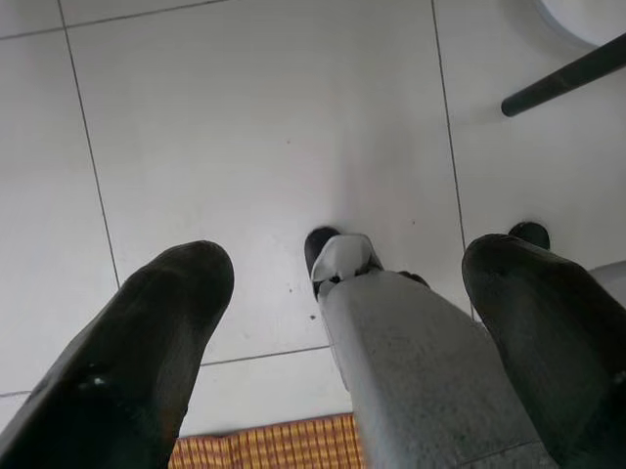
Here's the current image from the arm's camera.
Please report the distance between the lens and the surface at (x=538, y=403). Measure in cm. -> about 7.4 cm
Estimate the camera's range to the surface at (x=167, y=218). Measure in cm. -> about 63.8 cm
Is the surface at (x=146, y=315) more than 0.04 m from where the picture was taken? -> yes
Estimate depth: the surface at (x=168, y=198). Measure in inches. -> about 25.1 in
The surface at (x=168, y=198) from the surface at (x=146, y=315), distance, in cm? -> about 61.2 cm
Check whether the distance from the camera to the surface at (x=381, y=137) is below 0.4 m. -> no
